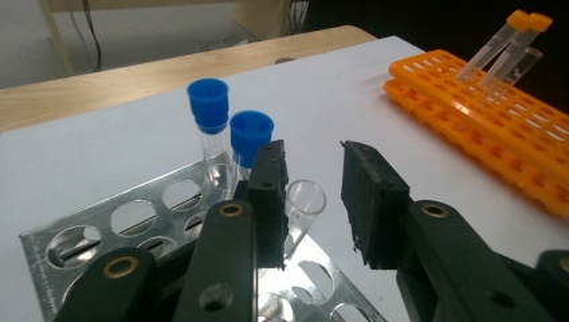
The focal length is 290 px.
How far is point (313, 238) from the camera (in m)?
0.222
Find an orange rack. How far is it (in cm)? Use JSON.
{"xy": [509, 130], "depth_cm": 29.2}
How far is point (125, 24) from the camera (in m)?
1.794
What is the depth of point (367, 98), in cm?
38.0
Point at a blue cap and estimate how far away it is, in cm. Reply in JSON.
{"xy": [208, 90], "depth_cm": 11.7}
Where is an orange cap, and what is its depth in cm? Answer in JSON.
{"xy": [518, 19], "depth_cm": 28.8}
